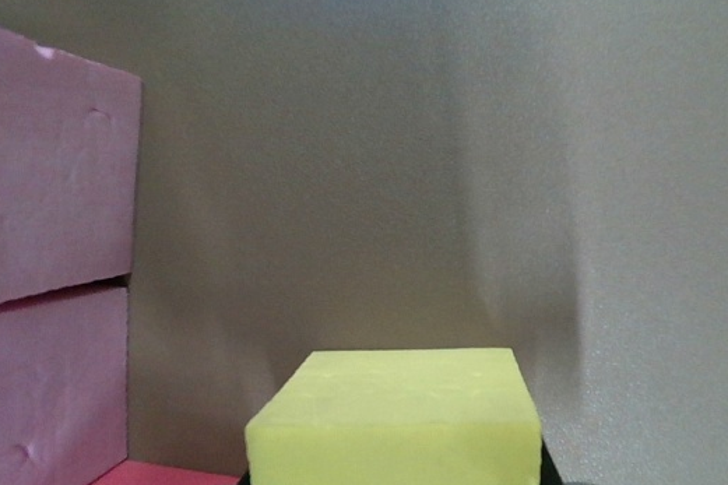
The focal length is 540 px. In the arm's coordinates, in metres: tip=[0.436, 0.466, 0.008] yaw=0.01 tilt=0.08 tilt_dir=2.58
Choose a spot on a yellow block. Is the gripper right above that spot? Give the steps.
Yellow block: pixel (394, 459)
Going straight down, the gripper lands at: (407, 449)
Gap right in the image ≈ 0.003 m
Gap up in the image ≈ 0.020 m
Image right, in the arm's axes = (cos(yaw), sin(yaw)) = (cos(0.01), sin(0.01)) = (1.000, 0.010)
Image up, in the arm's axes = (-sin(yaw), cos(yaw)) = (-0.010, 1.000)
Move = gap right × image right + gap up × image up = 0.003 × (1.000, 0.010) + 0.020 × (-0.010, 1.000) = (0.003, 0.020) m
New position = tip + move = (0.436, 0.466) + (0.003, 0.020) = (0.439, 0.486) m
Distance to move = √(0.003² + 0.020²) = 0.02022 m
Lined up (within 0.02 m)? 0.02022 ≥ 0.02, so no
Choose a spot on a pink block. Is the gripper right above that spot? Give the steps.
Pink block: pixel (66, 111)
Going straight down, the gripper lands at: (407, 449)
Gap right in the image ≈ -0.088 m
Gap up in the image ≈ 0.101 m
Image right, in the arm's axes = (cos(yaw), sin(yaw)) = (cos(0.01), sin(0.01)) = (1.000, 0.010)
Image up, in the arm's axes = (-sin(yaw), cos(yaw)) = (-0.010, 1.000)
Move = gap right × image right + gap up × image up = -0.088 × (1.000, 0.010) + 0.101 × (-0.010, 1.000) = (-0.089, 0.100) m
New position = tip + move = (0.436, 0.466) + (-0.089, 0.100) = (0.347, 0.566) m
Distance to move = √((-0.089)² + 0.100²) = 0.134 m
Lined up (within 0.02 m)? 0.134 ≥ 0.02, so no
